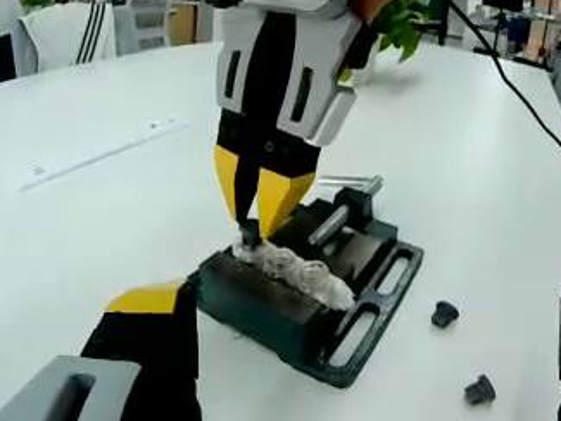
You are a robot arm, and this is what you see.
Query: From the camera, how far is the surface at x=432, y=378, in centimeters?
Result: 20.2
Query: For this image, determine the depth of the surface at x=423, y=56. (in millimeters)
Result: 1307
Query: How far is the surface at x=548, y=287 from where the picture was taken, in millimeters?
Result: 253
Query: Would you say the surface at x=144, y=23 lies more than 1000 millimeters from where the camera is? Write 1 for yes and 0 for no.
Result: 1
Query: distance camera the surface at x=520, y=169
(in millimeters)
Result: 450
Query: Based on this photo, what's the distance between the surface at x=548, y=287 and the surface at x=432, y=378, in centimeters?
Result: 15.0
